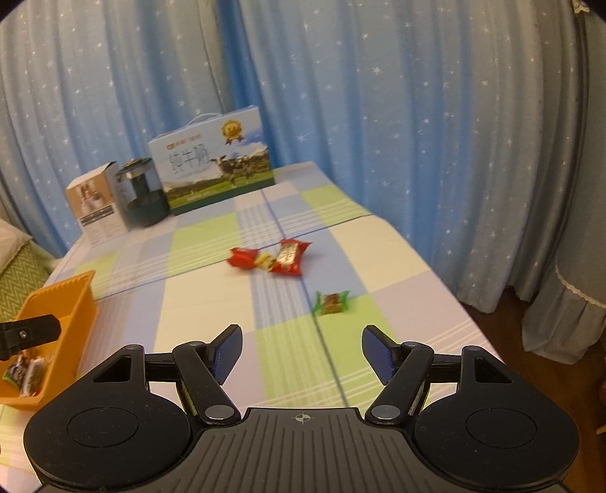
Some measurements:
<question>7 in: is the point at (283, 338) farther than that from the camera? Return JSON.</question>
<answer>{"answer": true}</answer>
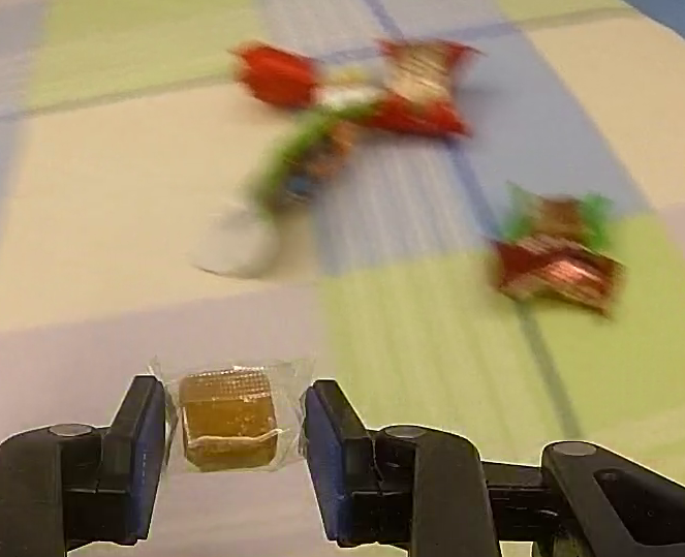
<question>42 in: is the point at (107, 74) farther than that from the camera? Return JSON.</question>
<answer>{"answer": false}</answer>
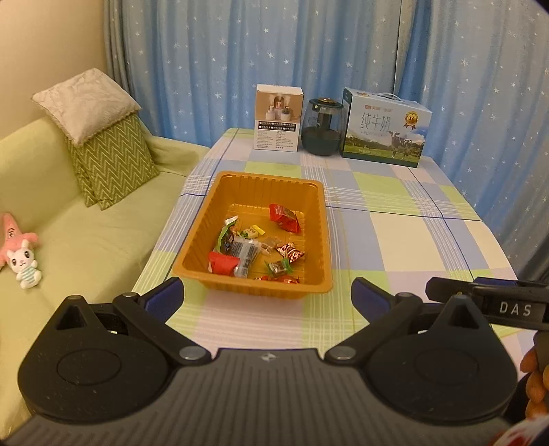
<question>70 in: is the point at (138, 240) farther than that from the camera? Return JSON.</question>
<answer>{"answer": false}</answer>
